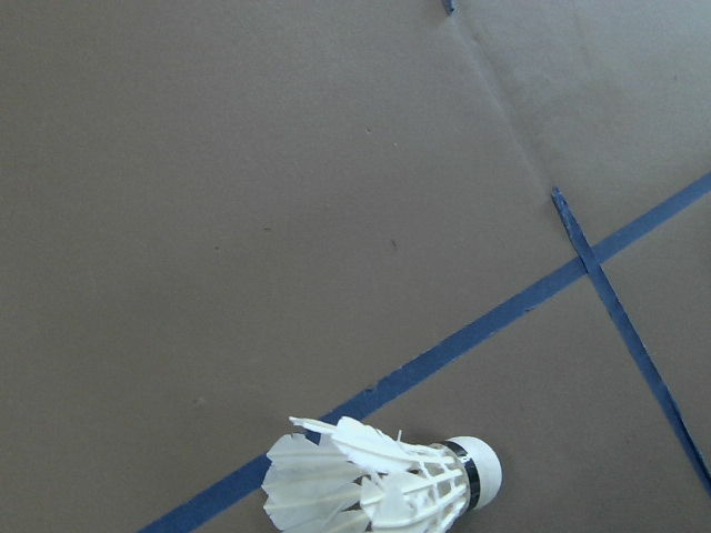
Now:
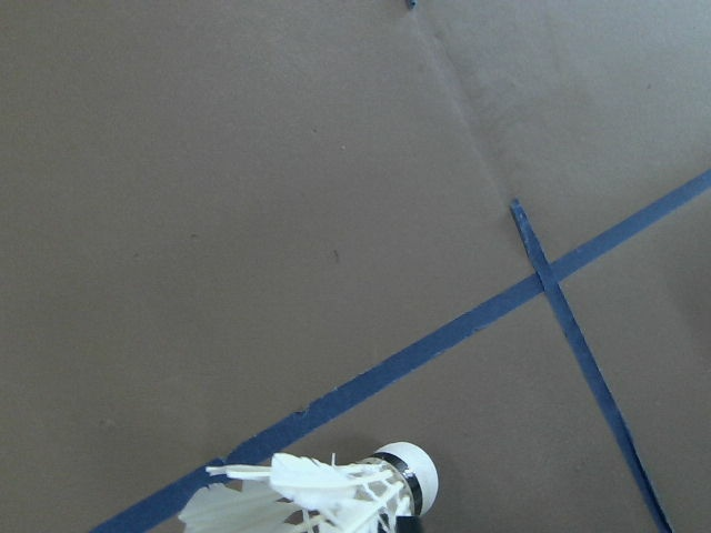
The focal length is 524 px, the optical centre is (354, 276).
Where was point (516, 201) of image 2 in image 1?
[556, 189]
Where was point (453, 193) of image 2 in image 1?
[498, 184]
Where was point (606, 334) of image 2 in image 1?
[647, 313]
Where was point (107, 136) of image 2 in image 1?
[186, 141]
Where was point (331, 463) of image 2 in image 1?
[396, 439]
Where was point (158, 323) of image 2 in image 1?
[239, 309]
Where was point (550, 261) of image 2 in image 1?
[591, 244]
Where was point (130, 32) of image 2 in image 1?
[201, 47]
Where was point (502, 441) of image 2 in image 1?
[556, 414]
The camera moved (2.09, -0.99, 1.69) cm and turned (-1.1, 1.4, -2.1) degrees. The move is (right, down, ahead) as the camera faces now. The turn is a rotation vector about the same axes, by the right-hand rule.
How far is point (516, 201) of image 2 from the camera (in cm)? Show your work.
In image 1: (556, 189)
Lens distortion: small
Corrected for the turn = (556, 189) rotated by (1.1, -1.4, 2.1) degrees = (545, 187)
Shift in x = 545 - 516 = 29 px
Pixels from centre = 545 - 354 = 191 px
Depth = (focal length * move right - pixels from centre * move ahead) / shift = (524 * 2.09 - 191 * 1.69) / 29 = (1095.16 - 322.79) / 29 = 772.37 / 29 = 26.6 cm
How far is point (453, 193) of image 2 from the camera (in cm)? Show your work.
In image 1: (498, 184)
Lens distortion: small
Corrected for the turn = (498, 184) rotated by (1.1, -1.4, 2.1) degrees = (488, 179)
Shift in x = 488 - 453 = 35 px
Pixels from centre = 488 - 354 = 134 px
Depth = (focal length * move right - pixels from centre * move ahead) / shift = (524 * 2.09 - 134 * 1.69) / 35 = (1095.16 - 226.46) / 35 = 868.7 / 35 = 24.8 cm
